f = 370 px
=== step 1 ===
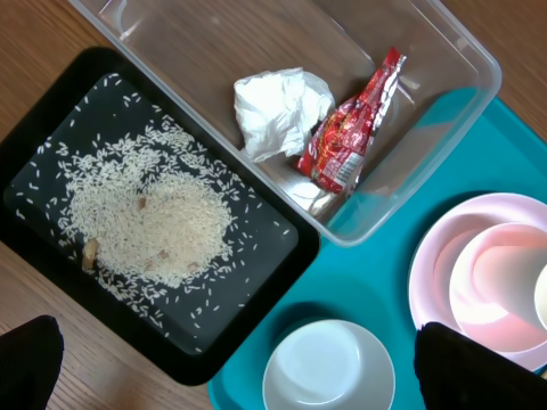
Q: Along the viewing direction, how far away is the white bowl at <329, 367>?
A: 37.7cm.
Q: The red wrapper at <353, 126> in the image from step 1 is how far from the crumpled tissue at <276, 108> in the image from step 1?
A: 7.6cm.
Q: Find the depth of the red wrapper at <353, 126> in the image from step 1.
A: 34.6cm.
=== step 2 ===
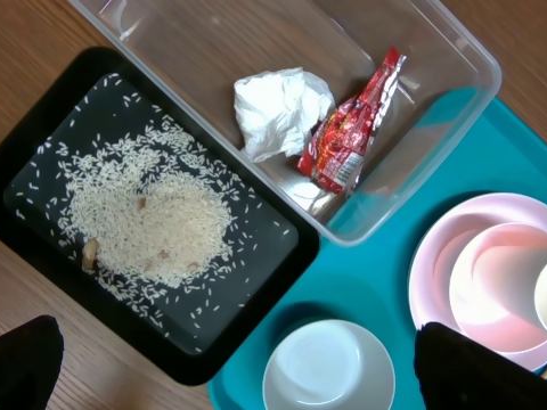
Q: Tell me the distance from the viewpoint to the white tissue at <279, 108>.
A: 31.4cm.
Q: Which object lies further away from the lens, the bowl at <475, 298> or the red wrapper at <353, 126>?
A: The bowl.
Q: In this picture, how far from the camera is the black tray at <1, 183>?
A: 32.2cm.
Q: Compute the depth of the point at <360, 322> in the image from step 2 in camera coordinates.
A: 38.4cm.
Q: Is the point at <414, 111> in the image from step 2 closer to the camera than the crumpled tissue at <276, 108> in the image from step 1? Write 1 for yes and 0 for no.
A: 0
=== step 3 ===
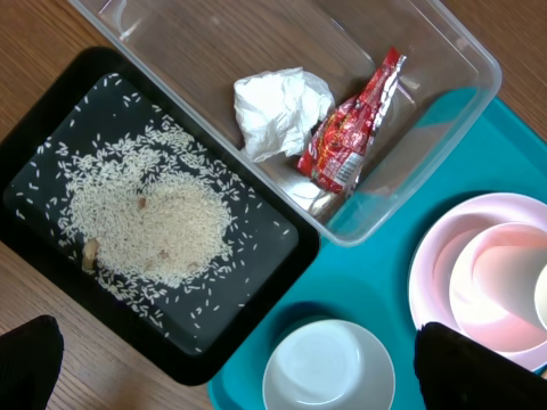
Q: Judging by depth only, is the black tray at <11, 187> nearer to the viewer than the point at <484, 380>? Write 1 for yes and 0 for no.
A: 0
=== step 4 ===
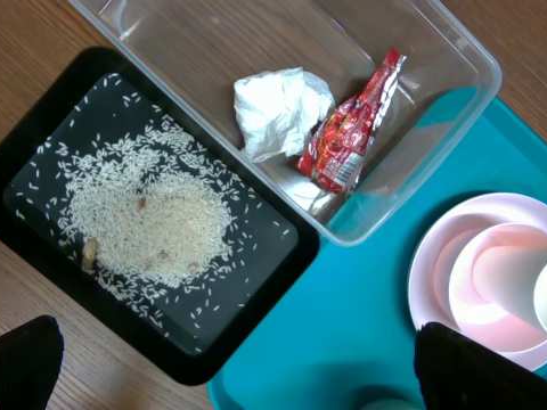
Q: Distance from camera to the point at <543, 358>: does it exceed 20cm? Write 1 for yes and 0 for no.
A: 1
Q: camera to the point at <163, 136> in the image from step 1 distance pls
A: 34.8cm.
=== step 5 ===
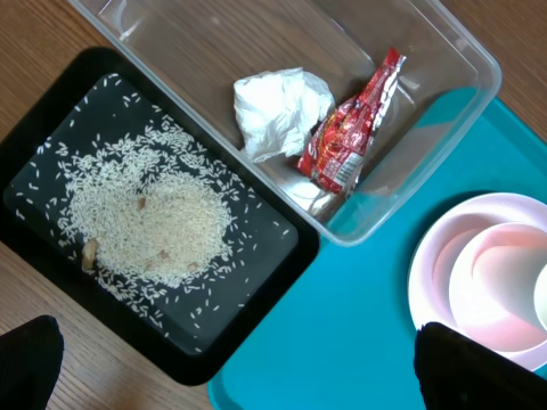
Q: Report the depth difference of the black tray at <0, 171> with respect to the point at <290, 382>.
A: -6.5cm.
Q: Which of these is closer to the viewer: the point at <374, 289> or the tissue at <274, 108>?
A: The tissue at <274, 108>.
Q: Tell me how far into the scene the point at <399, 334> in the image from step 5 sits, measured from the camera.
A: 39.0cm.
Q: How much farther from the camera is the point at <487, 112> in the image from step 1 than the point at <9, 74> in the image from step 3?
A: 6.8cm.
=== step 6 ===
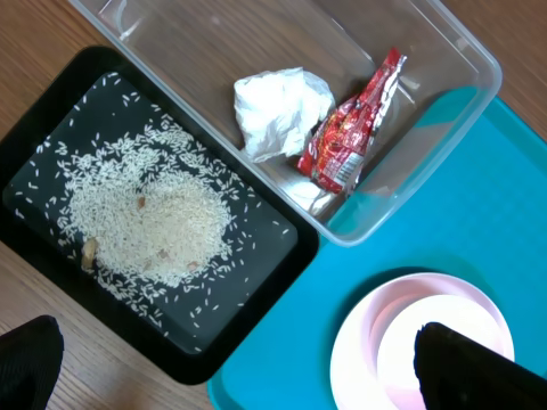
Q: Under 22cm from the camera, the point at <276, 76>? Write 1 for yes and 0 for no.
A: 0
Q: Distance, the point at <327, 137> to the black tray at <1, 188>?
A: 30.4cm.
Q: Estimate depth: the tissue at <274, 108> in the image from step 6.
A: 31.3cm.
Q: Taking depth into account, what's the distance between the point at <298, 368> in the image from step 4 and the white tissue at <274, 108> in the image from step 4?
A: 25.5cm.
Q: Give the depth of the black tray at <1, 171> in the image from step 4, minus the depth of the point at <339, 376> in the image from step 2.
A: -6.7cm.
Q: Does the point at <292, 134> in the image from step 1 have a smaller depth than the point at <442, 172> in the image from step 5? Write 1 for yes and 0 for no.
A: 1
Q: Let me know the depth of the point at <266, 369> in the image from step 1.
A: 34.0cm.
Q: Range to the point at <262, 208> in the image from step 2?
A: 36.4cm.
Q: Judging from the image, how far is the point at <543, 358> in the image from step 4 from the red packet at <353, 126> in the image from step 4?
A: 30.3cm.
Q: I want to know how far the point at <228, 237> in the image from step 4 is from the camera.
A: 36.0cm.
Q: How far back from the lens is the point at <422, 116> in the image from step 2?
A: 36.7cm.
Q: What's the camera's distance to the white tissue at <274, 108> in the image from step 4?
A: 31.3cm.
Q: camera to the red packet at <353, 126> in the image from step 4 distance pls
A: 32.4cm.
